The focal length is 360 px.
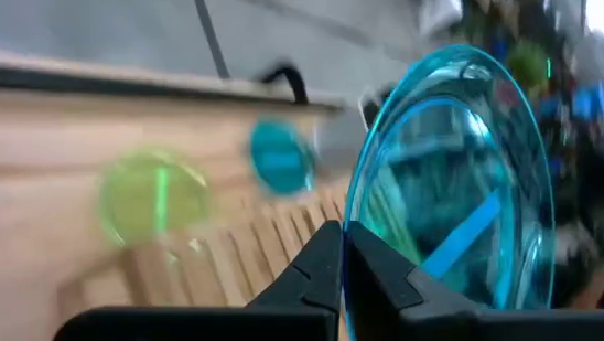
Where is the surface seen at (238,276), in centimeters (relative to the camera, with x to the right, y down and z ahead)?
(-5.1, 8.5, 28.8)

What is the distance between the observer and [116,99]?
17.69 inches

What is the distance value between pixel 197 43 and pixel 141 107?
154.1 centimetres

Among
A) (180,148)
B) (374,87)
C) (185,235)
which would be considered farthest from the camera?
(374,87)

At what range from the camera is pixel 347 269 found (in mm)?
88

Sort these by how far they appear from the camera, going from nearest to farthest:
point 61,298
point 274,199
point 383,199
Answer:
1. point 383,199
2. point 61,298
3. point 274,199

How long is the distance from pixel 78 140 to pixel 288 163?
1.067ft

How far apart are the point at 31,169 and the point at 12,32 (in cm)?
122.8

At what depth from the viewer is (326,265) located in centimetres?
7.3

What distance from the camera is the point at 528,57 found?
1676 millimetres

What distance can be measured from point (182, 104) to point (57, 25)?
3.976 ft

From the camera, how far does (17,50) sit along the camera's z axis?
123.1 centimetres

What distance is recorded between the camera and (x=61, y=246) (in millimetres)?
354

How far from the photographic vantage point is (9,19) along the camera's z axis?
124.9cm

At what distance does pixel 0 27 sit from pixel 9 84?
3.853ft

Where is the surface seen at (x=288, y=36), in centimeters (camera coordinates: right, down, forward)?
(-9.7, -94.0, 253.0)

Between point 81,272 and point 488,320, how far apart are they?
41.1 centimetres

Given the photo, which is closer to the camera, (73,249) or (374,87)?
(73,249)

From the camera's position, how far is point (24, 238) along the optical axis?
336 mm

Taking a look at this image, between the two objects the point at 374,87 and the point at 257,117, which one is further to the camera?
the point at 374,87

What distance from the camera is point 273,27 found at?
2.447 metres

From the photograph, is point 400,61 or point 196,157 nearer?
point 196,157

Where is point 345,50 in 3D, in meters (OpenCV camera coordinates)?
(0.382, -1.052, 3.127)
